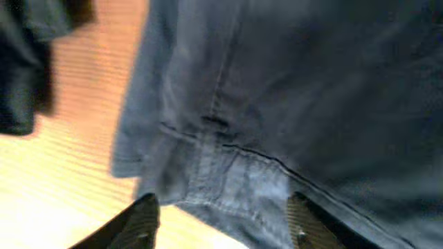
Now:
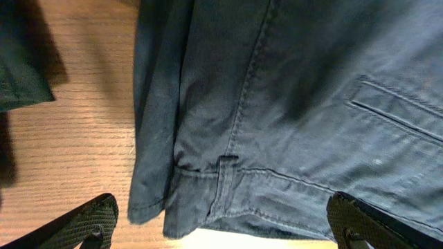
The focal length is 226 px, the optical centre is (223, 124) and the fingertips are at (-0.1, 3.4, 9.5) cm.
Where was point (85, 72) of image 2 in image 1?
[108, 11]
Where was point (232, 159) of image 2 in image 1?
[217, 125]
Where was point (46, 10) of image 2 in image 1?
out of view
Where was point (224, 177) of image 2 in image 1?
[204, 146]
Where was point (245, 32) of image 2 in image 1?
out of view
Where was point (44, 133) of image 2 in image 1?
[75, 71]
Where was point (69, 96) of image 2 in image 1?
[94, 36]
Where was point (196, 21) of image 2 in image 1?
out of view
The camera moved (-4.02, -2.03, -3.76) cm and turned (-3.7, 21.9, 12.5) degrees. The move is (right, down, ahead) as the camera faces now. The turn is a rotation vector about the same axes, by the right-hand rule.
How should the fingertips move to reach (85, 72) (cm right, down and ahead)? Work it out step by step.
Match in image 1: (108, 11)
Lens distortion: small
Without the rotation = (108, 11) rotated by (3.7, -21.9, -12.5) degrees = (-84, -5)
Shift in x = -84 - 85 = -169 px
Pixels from centre = -84 - 223 = -307 px
Depth = (focal length * move right - pixels from centre * move ahead) / shift = (226 * (-4.02) - (-307) * (-3.76)) / (-169) = (-908.52 - 1154.32) / (-169) = -2062.84 / (-169) = 12.2 cm
Right of the camera = (x - centre x) * depth / focal length = (85 - 223) * 12.2 / 226 = -7.4 cm
Down from the camera = (y - centre y) * depth / focal length = (72 - 124) * 12.2 / 226 = -2.8 cm
From the fingertips = (right, down, depth) - fingertips = (-7.4, -2.8, 12.2) - (-0.1, 3.4, 9.5) = (-7.3, -6.2, 2.7) cm
Is that point where the fingertips would close? no
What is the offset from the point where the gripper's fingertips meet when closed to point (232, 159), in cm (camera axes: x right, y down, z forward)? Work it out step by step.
Match in image 1: (217, 125)
Lens distortion: small
Without the rotation = (217, 125) rotated by (3.7, -21.9, -12.5) degrees = (124, 121)
Shift in x = 124 - 232 = -108 px
Pixels from centre = 124 - 223 = -99 px
Depth = (focal length * move right - pixels from centre * move ahead) / shift = (226 * (-4.02) - (-99) * (-3.76)) / (-108) = (-908.52 - 372.24) / (-108) = -1280.76 / (-108) = 11.9 cm
Right of the camera = (x - centre x) * depth / focal length = (232 - 223) * 11.9 / 226 = 0.5 cm
Down from the camera = (y - centre y) * depth / focal length = (159 - 124) * 11.9 / 226 = 1.8 cm
From the fingertips = (right, down, depth) - fingertips = (0.5, 1.8, 11.9) - (-0.1, 3.4, 9.5) = (0.6, -1.6, 2.4) cm
Is that point where the fingertips would close? no
